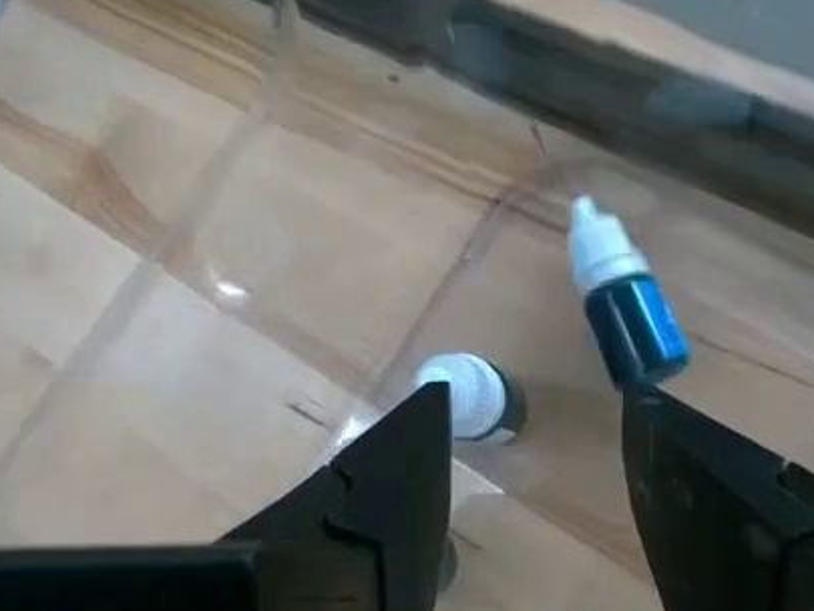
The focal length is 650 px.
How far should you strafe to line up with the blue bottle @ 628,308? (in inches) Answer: It's 0.9 inches to the right.
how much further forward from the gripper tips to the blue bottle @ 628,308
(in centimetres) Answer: 3.9 centimetres along the approach axis.
